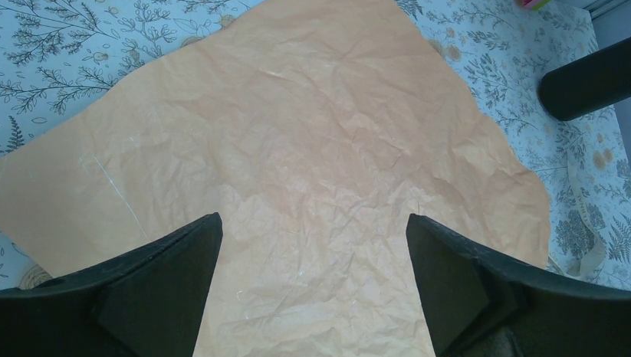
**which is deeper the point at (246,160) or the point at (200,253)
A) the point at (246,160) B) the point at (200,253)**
A)

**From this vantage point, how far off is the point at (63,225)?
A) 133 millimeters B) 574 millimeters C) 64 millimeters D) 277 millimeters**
D)

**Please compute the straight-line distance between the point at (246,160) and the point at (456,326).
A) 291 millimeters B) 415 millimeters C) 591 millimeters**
A)

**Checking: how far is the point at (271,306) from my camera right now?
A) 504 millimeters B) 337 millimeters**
B)

